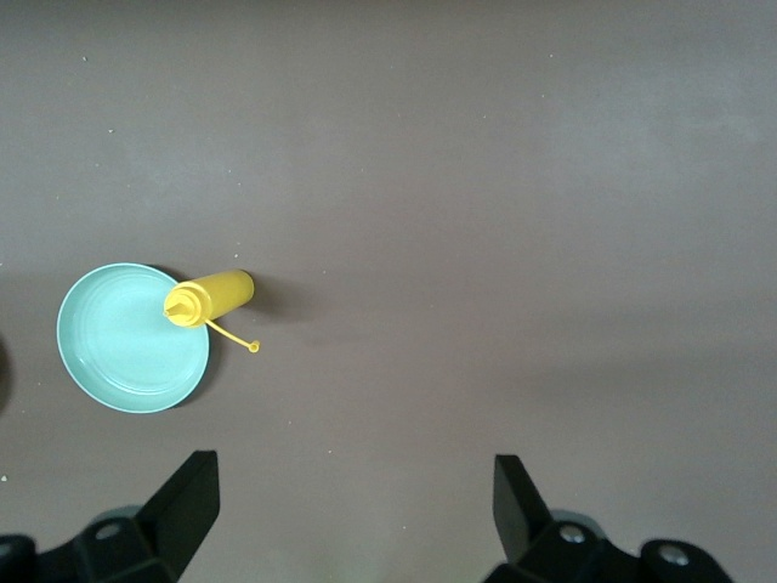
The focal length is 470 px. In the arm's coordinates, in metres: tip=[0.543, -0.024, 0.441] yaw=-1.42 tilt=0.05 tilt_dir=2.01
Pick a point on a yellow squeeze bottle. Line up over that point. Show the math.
Yellow squeeze bottle: pixel (196, 303)
Spot straight below the gripper: (395, 295)
Offset right in the image ≈ -0.194 m
Offset up in the image ≈ 0.013 m
Image right, in the arm's axes = (cos(yaw), sin(yaw)) = (cos(-1.42), sin(-1.42)) = (0.150, -0.989)
Image up, in the arm's axes = (-sin(yaw), cos(yaw)) = (0.989, 0.150)
Move = offset right * image right + offset up * image up = -0.194 * (0.150, -0.989) + 0.013 * (0.989, 0.150) = (-0.016, 0.194) m
Target = tip + move = (0.543, -0.024) + (-0.016, 0.194) = (0.527, 0.170) m
Distance to move = sqrt((-0.016)^2 + 0.194^2) = 0.195 m
Already lined up (within 0.02 m)? 0.195 >= 0.02, so no
